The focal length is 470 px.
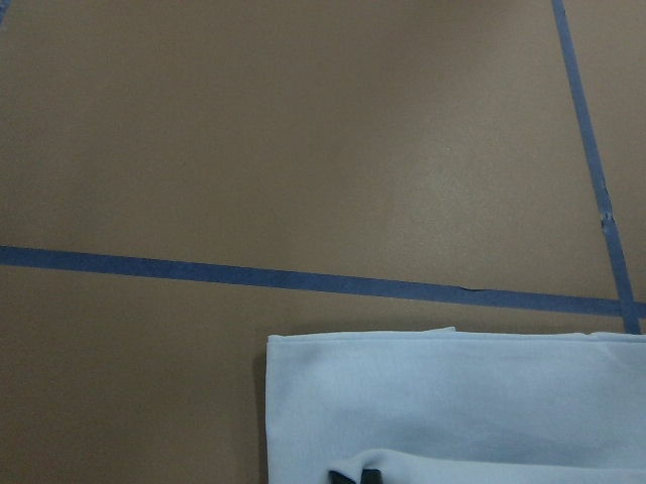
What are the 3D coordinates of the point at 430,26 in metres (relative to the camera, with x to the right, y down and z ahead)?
(0.079, -0.161, 0.346)

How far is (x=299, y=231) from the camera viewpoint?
268mm

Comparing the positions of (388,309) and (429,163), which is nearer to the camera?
(388,309)

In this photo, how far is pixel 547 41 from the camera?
1.167 feet

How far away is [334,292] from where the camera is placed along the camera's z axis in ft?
0.839

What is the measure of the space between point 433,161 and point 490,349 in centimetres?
12.0

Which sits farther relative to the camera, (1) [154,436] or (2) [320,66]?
(2) [320,66]

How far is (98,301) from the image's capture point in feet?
0.785

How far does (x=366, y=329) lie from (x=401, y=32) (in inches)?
8.69

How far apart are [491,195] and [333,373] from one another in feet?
0.495

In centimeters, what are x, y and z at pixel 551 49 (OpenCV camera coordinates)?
(17.2, -14.7, 35.3)

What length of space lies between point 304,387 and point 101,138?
18.5 centimetres

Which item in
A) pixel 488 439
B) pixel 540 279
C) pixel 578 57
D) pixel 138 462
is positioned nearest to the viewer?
pixel 138 462

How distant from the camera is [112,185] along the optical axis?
26.5cm

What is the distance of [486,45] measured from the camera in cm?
34.6

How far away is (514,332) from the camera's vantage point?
260 millimetres

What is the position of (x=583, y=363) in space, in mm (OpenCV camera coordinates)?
(142, 65, 255)

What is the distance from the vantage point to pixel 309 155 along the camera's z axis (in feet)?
0.946

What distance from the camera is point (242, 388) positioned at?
23.1 cm

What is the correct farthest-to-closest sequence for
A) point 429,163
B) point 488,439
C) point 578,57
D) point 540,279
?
point 578,57 → point 429,163 → point 540,279 → point 488,439

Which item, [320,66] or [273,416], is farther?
[320,66]

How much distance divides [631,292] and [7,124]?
0.381m

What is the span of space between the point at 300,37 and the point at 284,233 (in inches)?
5.91
